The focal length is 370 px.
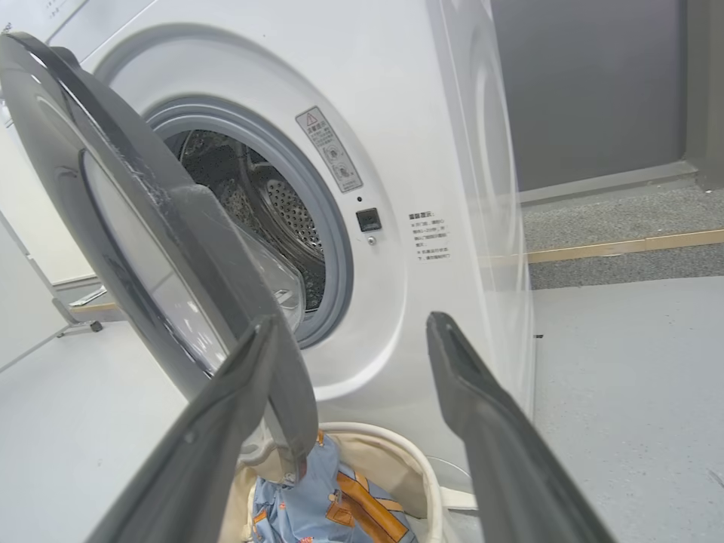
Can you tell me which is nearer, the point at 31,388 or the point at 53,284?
the point at 31,388

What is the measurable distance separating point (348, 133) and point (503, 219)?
0.26 meters

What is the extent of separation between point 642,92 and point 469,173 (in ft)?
3.52

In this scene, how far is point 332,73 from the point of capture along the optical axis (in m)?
0.30

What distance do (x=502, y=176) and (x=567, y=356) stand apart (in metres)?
0.47

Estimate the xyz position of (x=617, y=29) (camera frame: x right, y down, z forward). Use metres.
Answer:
(0.690, -0.657, 0.984)

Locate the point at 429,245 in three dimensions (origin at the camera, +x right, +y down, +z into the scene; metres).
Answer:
(0.061, -0.024, 0.344)

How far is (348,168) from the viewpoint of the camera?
14.00 inches

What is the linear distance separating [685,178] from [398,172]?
1.19 meters

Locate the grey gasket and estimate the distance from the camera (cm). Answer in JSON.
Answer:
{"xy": [340, 249], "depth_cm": 40.4}

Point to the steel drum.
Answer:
(283, 211)

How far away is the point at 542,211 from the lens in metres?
1.18

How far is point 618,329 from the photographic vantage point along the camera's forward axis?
0.81 meters

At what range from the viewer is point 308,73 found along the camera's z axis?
1.006 feet

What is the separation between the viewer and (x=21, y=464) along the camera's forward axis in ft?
3.38

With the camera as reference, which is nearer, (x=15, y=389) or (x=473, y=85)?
(x=473, y=85)

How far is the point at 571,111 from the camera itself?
111.7 centimetres

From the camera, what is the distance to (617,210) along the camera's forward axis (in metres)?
1.03

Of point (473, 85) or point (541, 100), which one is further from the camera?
point (541, 100)
